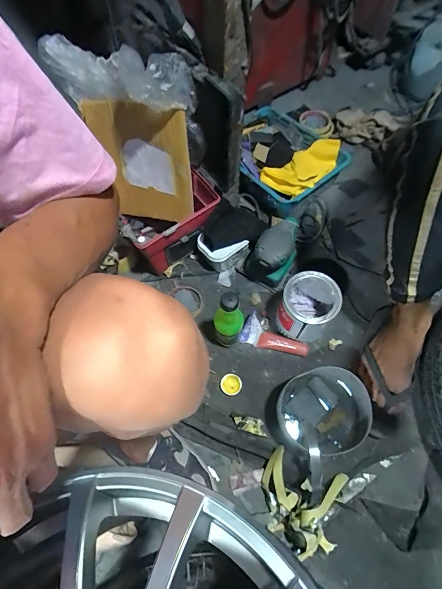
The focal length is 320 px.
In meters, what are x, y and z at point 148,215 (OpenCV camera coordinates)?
(-0.167, -0.181, 0.743)

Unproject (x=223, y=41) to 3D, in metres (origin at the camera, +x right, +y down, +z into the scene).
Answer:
(0.003, -0.386, 0.493)

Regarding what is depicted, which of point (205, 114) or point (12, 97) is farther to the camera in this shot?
point (205, 114)

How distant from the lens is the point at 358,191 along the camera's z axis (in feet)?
2.799

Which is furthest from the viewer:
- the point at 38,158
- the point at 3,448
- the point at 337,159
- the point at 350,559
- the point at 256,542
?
the point at 337,159

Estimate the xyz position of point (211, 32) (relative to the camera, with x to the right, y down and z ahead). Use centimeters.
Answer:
(-1.4, -40.9, 50.3)

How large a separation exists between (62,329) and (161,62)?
1.696 feet

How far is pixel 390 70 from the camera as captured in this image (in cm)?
109.9

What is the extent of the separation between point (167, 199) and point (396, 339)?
0.542 meters

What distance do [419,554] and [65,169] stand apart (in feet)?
2.445

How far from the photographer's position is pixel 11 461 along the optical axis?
0.155 m

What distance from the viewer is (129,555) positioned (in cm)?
56.7

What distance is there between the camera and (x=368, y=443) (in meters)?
0.595

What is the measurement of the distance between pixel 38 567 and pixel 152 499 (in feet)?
0.610

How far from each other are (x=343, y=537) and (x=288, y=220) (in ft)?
1.914

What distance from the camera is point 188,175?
0.645 metres

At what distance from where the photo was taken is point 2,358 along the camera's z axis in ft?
0.497

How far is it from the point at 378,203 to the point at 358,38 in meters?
0.757

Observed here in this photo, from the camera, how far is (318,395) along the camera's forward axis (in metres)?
0.613

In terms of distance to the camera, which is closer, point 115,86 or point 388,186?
point 115,86

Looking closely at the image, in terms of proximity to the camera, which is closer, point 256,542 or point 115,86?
point 256,542

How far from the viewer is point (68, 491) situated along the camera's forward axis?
34.7cm

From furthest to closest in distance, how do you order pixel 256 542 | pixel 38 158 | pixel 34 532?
pixel 34 532 > pixel 256 542 > pixel 38 158
